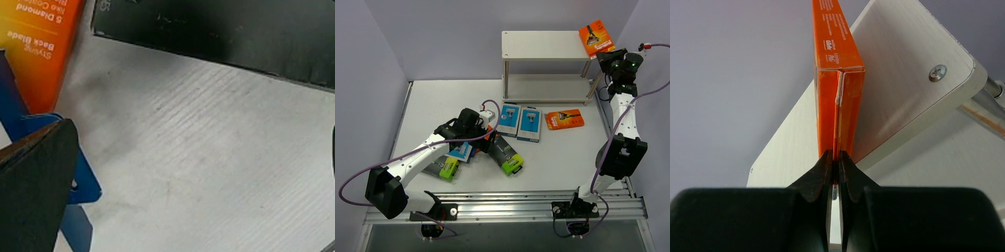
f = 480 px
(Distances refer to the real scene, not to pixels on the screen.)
Prompt: how far the spot at [142, 85] from the spot at [163, 222]
Response: 8.8 cm.

Prompt: In terms of depth, which comes first from the camera: the spot at [263, 40] or the spot at [198, 206]?
Response: The spot at [263, 40].

Prompt: How far does the camera sit from the spot at [163, 222]?
Response: 30.7 cm.

Prompt: The spot at [218, 88] farther than the spot at [141, 32] by?
Response: 6.8 cm.

Prompt: Compute the depth of the spot at [220, 195] in camera coordinates.
Response: 30.6 cm.

